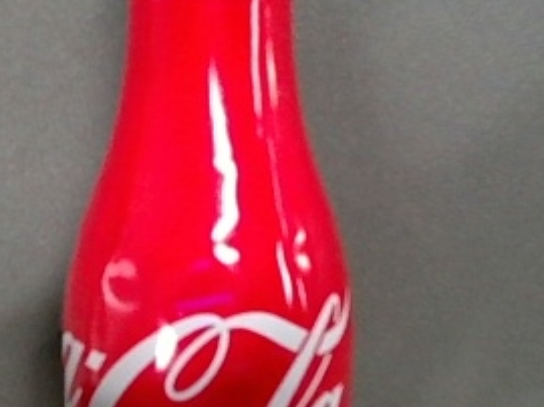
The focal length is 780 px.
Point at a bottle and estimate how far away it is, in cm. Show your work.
Position in the image: (214, 283)
Endpoints: (75, 251), (341, 251)
Apparent span = 341 - 75 = 266 px
Real span: about 4.3 cm
Depth = focal length * real span / apparent span = 780 * 4.3 / 266 = 12.6 cm
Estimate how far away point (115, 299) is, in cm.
11.9
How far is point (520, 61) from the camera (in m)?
0.16
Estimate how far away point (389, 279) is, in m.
0.17
